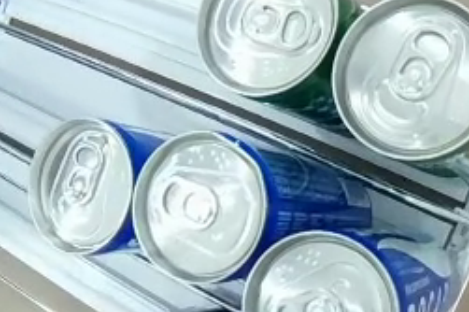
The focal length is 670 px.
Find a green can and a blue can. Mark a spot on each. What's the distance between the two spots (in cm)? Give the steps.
Green can: pixel (273, 21), depth ≈ 21.4 cm
Blue can: pixel (86, 163), depth ≈ 24.2 cm
Difference in the image plane ≈ 8.5 cm
Depth difference = 24.2 - 21.4 = 2.8 cm
Total distance = √(difference in the image plane² + depth difference²) = √(8.5² + 2.8²) = 8.9 cm
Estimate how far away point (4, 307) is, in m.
0.44
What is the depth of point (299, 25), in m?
0.21
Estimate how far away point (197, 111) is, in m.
0.38
